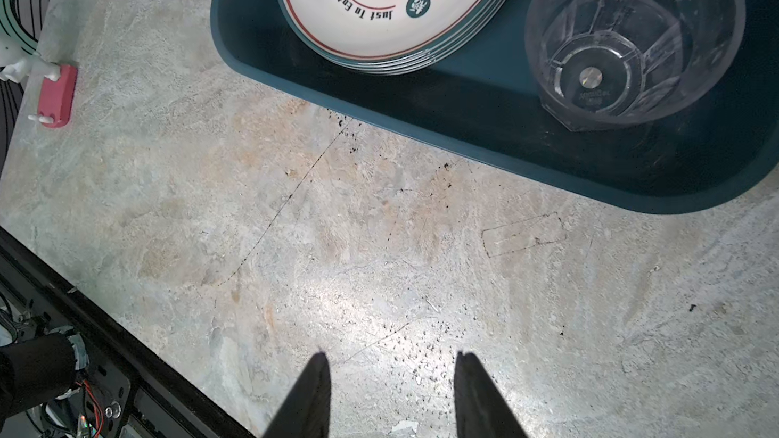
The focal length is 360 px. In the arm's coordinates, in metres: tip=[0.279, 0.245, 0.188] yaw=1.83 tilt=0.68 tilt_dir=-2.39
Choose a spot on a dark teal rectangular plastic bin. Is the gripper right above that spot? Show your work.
Dark teal rectangular plastic bin: pixel (680, 164)
Where the gripper would land: (476, 269)
Offset right in the image ≈ 0.121 m
Offset up in the image ≈ 0.064 m
Image right, in the arm's axes = (cos(yaw), sin(yaw)) = (cos(1.83), sin(1.83)) = (-0.256, 0.967)
Image up, in the arm's axes = (-sin(yaw), cos(yaw)) = (-0.967, -0.256)
Move = offset right × image right + offset up × image up = 0.121 × (-0.256, 0.967) + 0.064 × (-0.967, -0.256) = (-0.093, 0.101) m
Goal = tip + move = (0.279, 0.245) + (-0.093, 0.101) = (0.186, 0.346) m
Distance to move = √((-0.093)² + 0.101²) = 0.137 m
Lined up (within 0.02 m)? 0.137 ≥ 0.02, so no
